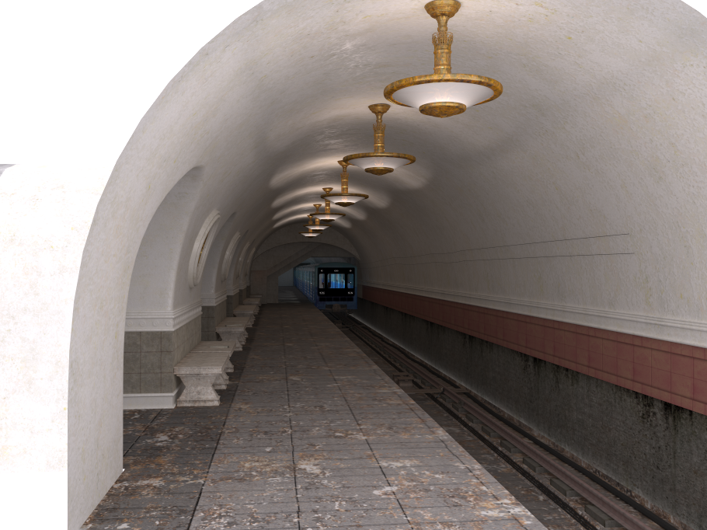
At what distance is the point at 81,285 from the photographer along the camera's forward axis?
4519mm

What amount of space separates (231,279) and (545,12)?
629 inches

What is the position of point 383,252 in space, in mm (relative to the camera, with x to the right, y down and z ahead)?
(1129, -484, 25987)

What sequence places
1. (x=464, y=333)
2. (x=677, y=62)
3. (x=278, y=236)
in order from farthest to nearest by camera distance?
(x=278, y=236), (x=464, y=333), (x=677, y=62)

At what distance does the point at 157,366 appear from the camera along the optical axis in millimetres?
8682

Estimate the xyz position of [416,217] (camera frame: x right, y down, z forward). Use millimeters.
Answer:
(1603, -1224, 17651)

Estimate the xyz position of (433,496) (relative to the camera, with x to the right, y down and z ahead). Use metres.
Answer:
(0.62, 1.79, 5.33)

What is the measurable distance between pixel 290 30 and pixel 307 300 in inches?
1322

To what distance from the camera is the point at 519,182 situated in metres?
10.2

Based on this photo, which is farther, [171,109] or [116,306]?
[116,306]

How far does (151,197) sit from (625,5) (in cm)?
408

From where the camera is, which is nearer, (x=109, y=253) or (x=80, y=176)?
(x=109, y=253)

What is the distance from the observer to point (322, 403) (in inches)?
354

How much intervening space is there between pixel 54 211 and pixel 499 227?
805 centimetres

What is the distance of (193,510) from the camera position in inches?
197

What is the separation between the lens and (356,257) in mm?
34092

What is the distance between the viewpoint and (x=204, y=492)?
5.42 meters

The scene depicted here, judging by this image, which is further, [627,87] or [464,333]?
[464,333]

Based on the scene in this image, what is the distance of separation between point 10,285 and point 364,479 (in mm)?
3461

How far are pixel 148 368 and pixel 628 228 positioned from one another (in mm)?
6079

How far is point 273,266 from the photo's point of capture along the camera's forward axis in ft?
114

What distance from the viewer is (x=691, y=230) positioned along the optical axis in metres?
6.86

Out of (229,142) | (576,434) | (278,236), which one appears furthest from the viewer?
(278,236)
